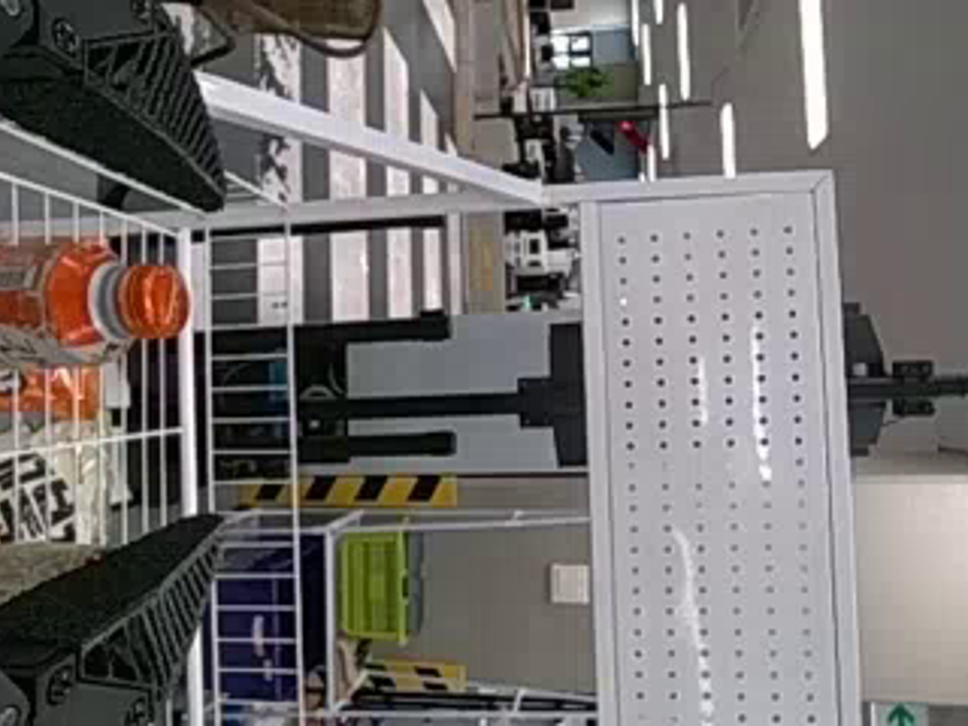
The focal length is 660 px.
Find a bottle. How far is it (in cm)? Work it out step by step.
Position in the image: (40, 307)
Opposite edges: (62, 243), (62, 364)
Span in pixels = 364 - 243 = 121 px
Actual span: about 5.9 cm
Depth = focal length * actual span / span in pixels = 660 * 5.9 / 121 = 32.2 cm
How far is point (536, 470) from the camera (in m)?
2.21
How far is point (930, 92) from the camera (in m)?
2.75
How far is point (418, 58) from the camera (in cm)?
503.5
